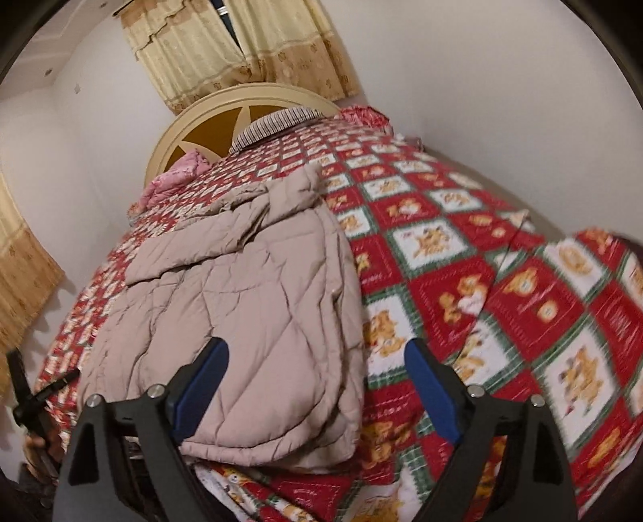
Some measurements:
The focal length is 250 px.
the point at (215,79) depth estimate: 1326 millimeters.
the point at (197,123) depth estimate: 1489 millimeters.
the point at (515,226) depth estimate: 242 millimeters.
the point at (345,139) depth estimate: 783 millimeters.
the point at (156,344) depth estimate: 230 millimeters.
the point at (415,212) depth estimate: 313 millimeters.
